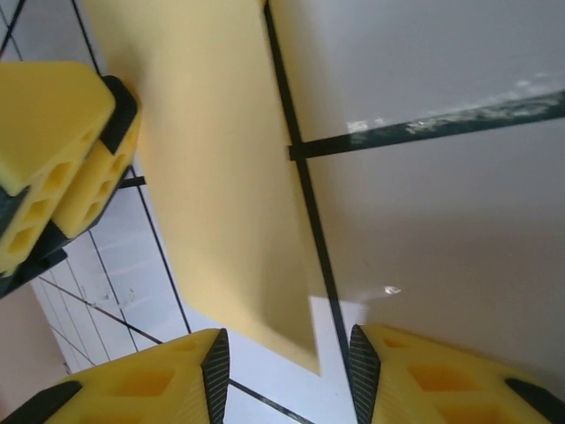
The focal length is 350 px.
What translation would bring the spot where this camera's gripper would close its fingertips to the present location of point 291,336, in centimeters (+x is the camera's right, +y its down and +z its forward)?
(0.1, 0.7, 2.5)

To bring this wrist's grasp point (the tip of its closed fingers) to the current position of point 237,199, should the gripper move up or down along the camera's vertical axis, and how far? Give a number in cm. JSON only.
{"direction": "up", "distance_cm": 4.0}

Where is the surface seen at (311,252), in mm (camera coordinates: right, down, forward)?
(8, 10, 98)

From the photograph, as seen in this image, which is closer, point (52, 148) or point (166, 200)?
point (52, 148)

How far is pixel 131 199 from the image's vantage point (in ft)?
0.56

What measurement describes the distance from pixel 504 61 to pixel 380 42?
0.02 m

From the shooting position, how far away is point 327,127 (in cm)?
8.1

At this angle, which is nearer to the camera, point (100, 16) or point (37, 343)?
point (100, 16)

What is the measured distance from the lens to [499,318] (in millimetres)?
69

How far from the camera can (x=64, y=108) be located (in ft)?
0.31

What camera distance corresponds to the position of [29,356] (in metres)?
0.58

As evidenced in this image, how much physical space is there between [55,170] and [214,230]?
5.3 cm

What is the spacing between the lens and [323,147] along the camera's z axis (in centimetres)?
8.3

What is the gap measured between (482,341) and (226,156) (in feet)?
0.27

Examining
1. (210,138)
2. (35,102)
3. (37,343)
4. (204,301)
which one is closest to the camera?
(35,102)

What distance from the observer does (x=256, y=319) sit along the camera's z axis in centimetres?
12.9

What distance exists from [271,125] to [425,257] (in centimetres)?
5.0

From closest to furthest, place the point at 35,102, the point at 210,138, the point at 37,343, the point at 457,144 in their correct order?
the point at 457,144 → the point at 35,102 → the point at 210,138 → the point at 37,343

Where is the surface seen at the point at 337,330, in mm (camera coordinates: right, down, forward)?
(16, 34, 102)

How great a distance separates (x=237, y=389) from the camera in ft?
0.53

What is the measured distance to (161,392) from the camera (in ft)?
0.21

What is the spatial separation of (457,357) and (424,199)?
0.03 meters

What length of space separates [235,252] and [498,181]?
0.279 ft

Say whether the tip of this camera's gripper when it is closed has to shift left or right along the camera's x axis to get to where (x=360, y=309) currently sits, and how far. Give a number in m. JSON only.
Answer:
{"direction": "right", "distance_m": 0.019}

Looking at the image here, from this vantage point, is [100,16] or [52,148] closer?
[52,148]

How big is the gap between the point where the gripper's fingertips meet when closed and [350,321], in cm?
1.8

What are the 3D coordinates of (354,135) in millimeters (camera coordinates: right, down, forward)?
(16, -18, 77)
